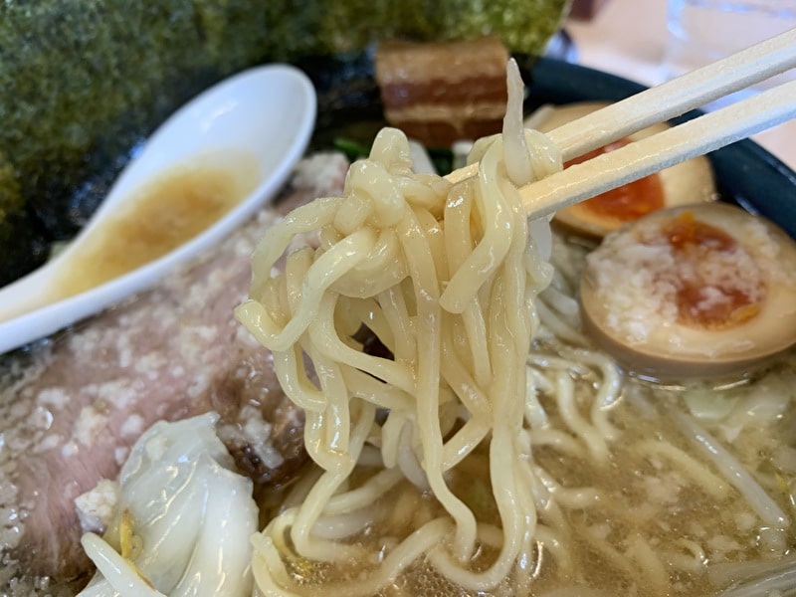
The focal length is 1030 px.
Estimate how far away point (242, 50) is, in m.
0.312
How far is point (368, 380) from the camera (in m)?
0.205
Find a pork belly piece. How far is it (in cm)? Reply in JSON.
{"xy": [443, 89], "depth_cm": 28.5}
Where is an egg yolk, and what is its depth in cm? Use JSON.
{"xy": [710, 276], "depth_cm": 23.7}
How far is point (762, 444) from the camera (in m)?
0.229
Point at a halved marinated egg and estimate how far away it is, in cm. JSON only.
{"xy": [632, 193], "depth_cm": 26.5}
